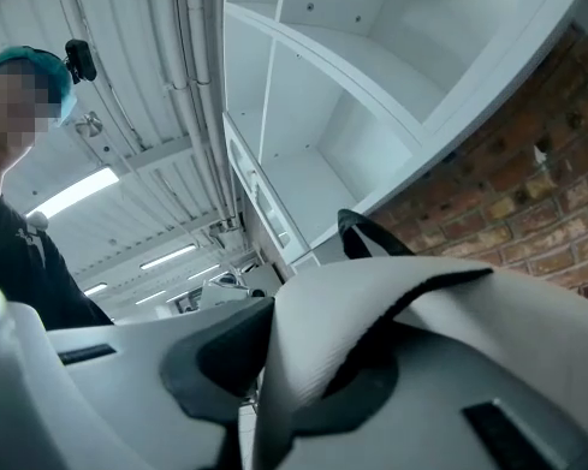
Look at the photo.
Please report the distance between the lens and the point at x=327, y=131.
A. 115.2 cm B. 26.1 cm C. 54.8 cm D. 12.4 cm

C

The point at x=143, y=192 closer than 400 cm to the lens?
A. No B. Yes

B

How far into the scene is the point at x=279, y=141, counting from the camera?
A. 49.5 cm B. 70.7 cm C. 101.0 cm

A

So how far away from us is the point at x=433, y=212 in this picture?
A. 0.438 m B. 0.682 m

A

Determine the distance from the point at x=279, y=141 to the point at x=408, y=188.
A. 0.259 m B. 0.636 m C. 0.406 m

C

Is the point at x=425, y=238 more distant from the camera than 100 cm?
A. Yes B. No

B

